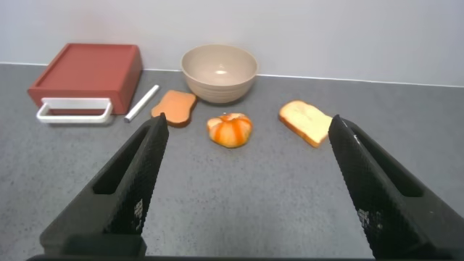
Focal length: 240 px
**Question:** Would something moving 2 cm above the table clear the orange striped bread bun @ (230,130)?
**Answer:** No

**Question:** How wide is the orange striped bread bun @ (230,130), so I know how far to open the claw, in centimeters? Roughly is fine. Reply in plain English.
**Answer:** I'd put it at 10 cm.

